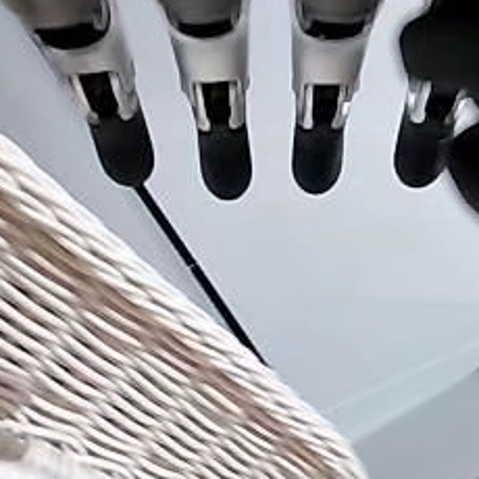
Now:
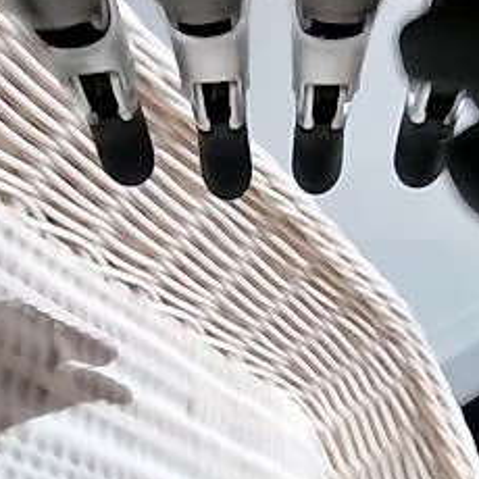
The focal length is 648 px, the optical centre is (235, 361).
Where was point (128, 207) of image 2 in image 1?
[51, 365]
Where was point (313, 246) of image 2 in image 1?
[247, 395]
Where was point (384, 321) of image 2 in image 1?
[321, 461]
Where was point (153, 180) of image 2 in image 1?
[78, 338]
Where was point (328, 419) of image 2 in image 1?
out of view
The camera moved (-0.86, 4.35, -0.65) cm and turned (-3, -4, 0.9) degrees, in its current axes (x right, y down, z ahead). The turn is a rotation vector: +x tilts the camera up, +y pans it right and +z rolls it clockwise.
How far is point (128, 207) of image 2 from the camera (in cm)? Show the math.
In image 1: (51, 365)
Lens distortion: small
Without the rotation = (51, 365) rotated by (3, 4, -0.9) degrees = (99, 334)
Disparity in y = 334 - 207 = 127 px
Pixels from centre = 334 - 361 = -27 px
Depth = (focal length * move down - pixels from centre * move ahead) / disparity = (648 * 4.35 - (-27) * (-0.65)) / 127 = (2818.8 - 17.55) / 127 = 2801.25 / 127 = 22.1 cm
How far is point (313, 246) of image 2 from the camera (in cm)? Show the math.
In image 1: (247, 395)
Lens distortion: small
Without the rotation = (247, 395) rotated by (3, 4, -0.9) degrees = (293, 361)
Disparity in y = 361 - 246 = 115 px
Pixels from centre = 361 - 361 = 0 px
Depth = (focal length * move down - pixels from centre * move ahead) / disparity = (648 * 4.35 - 0 * (-0.65)) / 115 = (2818.8 - 0) / 115 = 2818.8 / 115 = 24.5 cm
